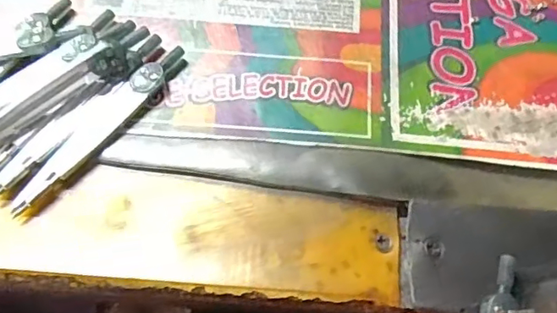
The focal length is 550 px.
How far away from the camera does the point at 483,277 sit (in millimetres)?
229

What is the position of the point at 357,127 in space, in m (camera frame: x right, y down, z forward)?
(0.039, -0.014, 0.270)

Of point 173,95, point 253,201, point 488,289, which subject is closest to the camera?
point 488,289

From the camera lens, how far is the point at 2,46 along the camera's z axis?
28.7 cm

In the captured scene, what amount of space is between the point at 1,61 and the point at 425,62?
0.22 meters

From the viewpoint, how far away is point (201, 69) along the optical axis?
29.0cm

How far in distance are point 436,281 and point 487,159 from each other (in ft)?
0.23

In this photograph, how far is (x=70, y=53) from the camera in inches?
10.56

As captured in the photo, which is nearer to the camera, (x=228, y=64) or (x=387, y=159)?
(x=387, y=159)

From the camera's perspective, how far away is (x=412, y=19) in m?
0.30

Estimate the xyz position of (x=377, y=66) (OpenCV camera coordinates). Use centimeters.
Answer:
(5.2, -4.8, 28.8)

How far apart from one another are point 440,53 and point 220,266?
0.16m

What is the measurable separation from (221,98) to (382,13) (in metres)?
0.10

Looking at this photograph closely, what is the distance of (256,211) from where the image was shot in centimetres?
25.2

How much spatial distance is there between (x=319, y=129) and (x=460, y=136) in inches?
2.72

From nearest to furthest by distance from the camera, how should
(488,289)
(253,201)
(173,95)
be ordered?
1. (488,289)
2. (253,201)
3. (173,95)

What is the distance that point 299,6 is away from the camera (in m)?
0.31

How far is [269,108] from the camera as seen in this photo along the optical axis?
0.28m

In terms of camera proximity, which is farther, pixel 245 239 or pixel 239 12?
pixel 239 12

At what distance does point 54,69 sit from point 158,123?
0.184 ft

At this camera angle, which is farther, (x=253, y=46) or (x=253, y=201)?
(x=253, y=46)

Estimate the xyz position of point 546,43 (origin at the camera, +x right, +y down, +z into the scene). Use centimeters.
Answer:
(14.8, -6.2, 29.9)

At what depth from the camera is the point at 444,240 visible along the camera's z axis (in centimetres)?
23.7
